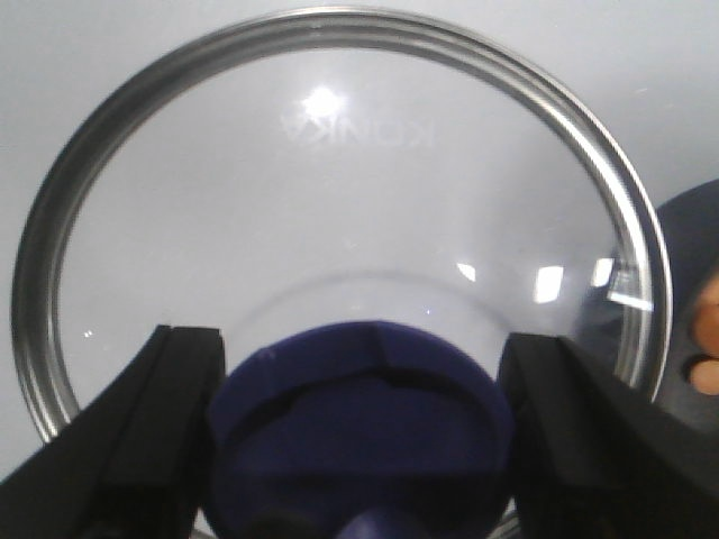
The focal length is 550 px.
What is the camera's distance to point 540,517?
0.09m

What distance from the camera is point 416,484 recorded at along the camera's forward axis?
0.09 meters

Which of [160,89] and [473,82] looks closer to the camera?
[160,89]

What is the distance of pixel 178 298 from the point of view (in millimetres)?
249

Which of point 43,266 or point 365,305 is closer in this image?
point 43,266

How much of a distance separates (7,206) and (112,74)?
74mm

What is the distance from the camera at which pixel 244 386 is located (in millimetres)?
93

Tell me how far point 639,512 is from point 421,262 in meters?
0.18

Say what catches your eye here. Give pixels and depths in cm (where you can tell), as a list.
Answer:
- lid (338, 215): 25.2 cm
- ham (708, 338)
- blue knob (360, 417): 9.3 cm
- dark pot (685, 292): 24.9 cm

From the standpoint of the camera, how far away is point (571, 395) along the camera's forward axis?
9.6cm

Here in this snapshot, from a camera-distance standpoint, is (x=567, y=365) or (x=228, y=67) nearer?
(x=567, y=365)

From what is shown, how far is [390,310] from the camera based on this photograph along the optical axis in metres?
0.26

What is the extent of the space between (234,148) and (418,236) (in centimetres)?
9.2

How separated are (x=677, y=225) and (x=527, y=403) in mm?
191

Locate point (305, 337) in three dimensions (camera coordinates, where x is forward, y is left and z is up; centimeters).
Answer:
(9.4, 0.9, -1.5)

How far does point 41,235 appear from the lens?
16.3cm

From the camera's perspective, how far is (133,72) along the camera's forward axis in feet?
0.79

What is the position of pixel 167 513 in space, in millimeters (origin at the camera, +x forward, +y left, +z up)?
(78, 27, -37)
